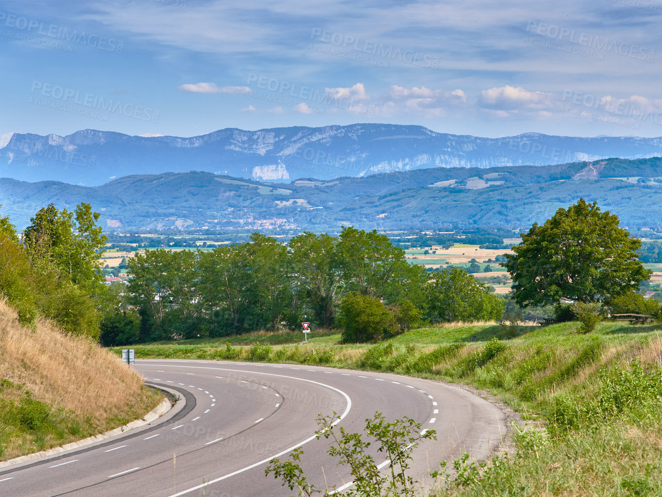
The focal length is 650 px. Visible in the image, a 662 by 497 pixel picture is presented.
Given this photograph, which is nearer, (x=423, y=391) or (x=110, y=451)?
(x=110, y=451)

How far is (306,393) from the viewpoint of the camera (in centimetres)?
2832

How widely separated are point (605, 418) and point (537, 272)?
4760 cm

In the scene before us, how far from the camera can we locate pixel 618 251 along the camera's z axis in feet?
189

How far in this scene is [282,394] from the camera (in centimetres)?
2845

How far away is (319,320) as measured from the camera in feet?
263

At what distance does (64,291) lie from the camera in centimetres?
3434

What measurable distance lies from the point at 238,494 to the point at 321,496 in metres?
1.61

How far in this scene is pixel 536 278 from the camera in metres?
58.3

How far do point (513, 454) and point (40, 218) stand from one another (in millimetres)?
51274

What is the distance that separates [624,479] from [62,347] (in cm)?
2130

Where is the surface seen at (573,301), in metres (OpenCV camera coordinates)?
(20.84, 4.54, 58.31)

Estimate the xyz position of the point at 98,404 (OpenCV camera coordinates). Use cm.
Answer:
(-751, 503, 2082)

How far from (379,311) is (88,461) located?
45816mm

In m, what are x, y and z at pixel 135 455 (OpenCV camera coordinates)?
(-4.73, 5.00, 15.72)

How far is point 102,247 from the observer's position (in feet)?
211

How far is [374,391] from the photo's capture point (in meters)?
27.1

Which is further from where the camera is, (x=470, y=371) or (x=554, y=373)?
(x=470, y=371)

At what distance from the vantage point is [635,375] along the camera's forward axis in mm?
13646

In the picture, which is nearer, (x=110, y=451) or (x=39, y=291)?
(x=110, y=451)

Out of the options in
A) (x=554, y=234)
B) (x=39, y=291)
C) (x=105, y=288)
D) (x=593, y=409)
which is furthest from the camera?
(x=105, y=288)

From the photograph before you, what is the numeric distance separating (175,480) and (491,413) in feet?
35.1

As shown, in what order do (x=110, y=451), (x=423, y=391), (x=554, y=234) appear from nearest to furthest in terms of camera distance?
1. (x=110, y=451)
2. (x=423, y=391)
3. (x=554, y=234)
